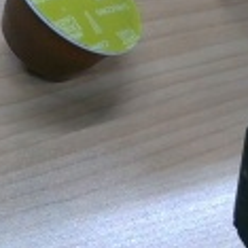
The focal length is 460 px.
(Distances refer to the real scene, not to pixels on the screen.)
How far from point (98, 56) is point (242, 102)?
0.07m

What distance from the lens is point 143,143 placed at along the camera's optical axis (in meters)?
0.18

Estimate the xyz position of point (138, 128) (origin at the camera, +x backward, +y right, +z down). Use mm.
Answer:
(-180, 5, 2)

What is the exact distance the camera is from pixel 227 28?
22.5cm

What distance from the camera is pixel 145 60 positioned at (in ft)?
0.66

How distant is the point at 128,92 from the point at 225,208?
0.06m

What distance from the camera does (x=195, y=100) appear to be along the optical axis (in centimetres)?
19.4

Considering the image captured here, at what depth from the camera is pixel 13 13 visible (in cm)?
15.7

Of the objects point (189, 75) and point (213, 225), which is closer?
point (213, 225)

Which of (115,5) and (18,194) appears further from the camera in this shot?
(115,5)

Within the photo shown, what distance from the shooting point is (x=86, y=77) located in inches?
7.47

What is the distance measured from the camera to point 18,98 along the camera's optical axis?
177 mm

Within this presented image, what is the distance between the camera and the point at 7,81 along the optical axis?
7.12 inches

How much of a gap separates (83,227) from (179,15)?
118 millimetres

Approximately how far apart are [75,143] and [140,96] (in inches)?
1.42

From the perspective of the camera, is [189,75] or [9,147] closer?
[9,147]

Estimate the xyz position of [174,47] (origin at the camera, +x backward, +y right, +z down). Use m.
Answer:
(-0.210, 0.022, -0.033)
